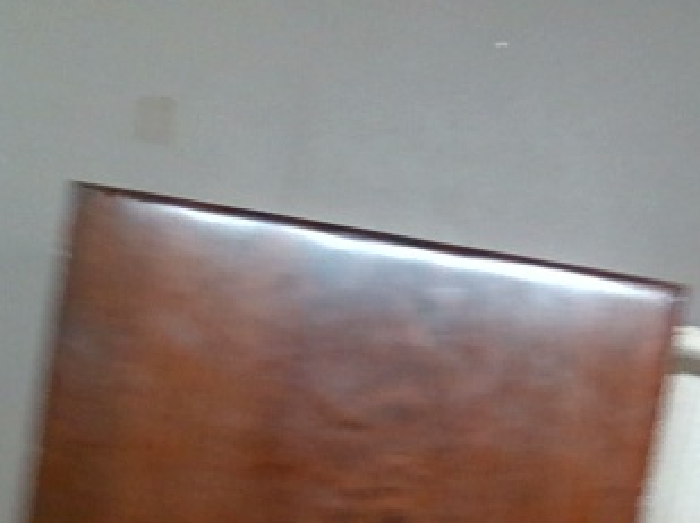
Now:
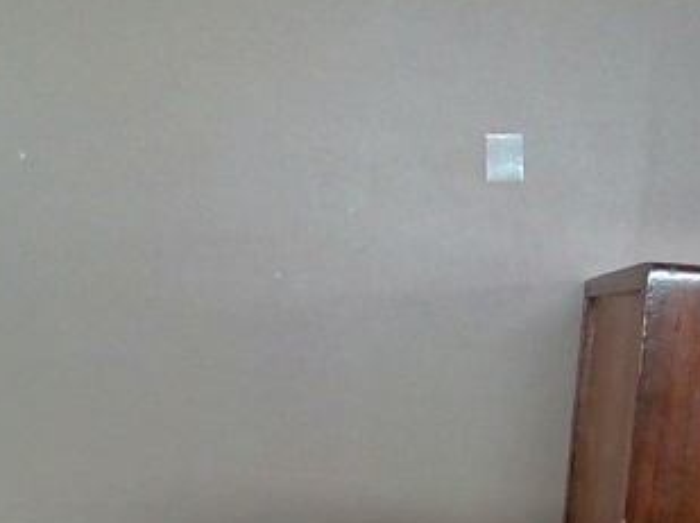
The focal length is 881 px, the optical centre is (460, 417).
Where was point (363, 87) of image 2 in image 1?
[20, 38]
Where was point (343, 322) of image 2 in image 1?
out of view
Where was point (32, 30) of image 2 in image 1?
out of view
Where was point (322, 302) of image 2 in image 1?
out of view
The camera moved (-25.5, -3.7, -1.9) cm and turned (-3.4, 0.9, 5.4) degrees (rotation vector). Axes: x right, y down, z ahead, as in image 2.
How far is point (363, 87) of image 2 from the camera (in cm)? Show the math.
In image 1: (20, 38)
Lens distortion: small
Corrected for the turn = (20, 38) rotated by (3.4, -0.9, -5.4) degrees = (-47, 17)
Shift in x = -47 − 363 = -410 px
Pixels from centre = -47 − 460 = -507 px
Depth = (focal length × move right − pixels from centre × move ahead) ÷ shift = (881 × (-25.5) − (-507) × (-1.9)) ÷ (-410) = (-22465.5 − 963.3) ÷ (-410) = -23428.8 ÷ (-410) = 57.1 cm
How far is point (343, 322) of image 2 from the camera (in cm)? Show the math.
In image 1: out of view, so can't triangulate
Depth ≈ 57.9 cm
